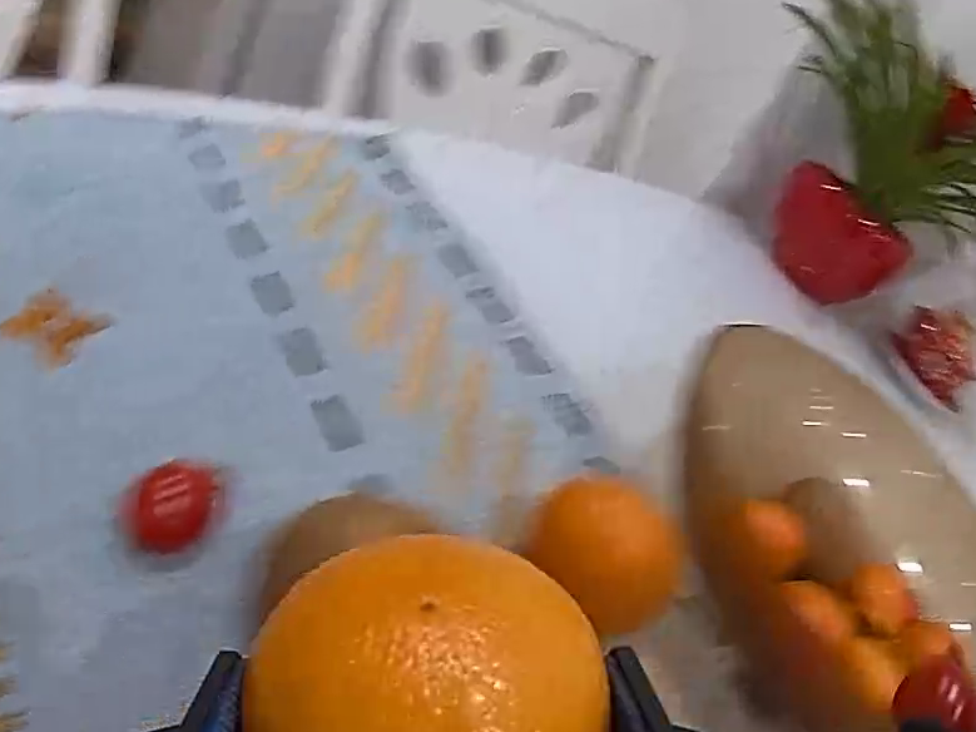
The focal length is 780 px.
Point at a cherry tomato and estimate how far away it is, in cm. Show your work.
Position in the image: (172, 505)
Edge pixels: (155, 553), (185, 460)
Span in the image = sqrt((185 - 155)^2 + (553 - 460)^2) = 98 px
Actual span ≈ 2.9 cm
Distance from the camera = focal length * actual span / span in the image = 780 * 2.9 / 98 = 23.1 cm
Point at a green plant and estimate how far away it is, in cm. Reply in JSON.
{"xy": [952, 161], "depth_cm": 55.8}
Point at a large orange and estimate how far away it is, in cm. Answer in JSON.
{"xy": [422, 726], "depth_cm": 8.9}
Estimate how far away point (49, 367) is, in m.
0.259
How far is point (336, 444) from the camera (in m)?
0.295
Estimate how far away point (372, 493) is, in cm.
28.7
